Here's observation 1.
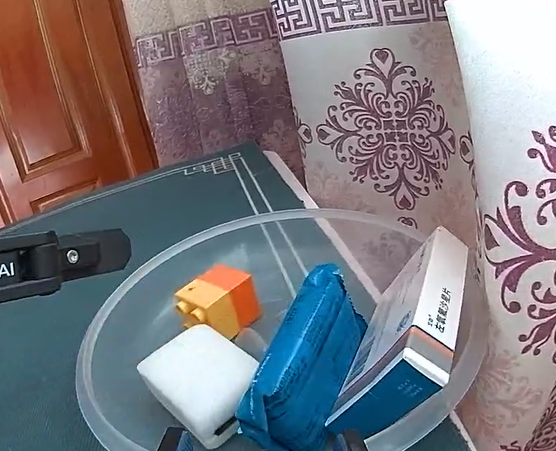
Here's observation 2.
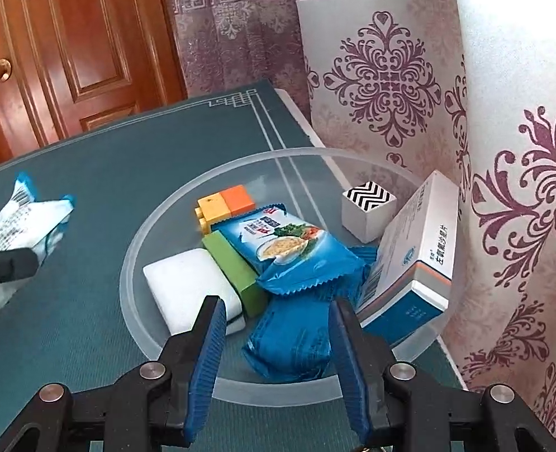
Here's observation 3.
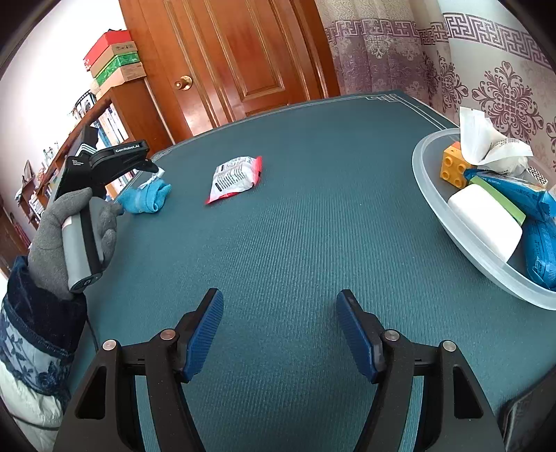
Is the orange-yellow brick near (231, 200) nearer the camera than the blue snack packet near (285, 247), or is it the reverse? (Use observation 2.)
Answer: the blue snack packet
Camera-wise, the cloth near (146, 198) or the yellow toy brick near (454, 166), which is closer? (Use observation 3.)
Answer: the yellow toy brick
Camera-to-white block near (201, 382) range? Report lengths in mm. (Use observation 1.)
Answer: 184mm
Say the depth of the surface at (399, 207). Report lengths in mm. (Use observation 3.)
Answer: 161mm
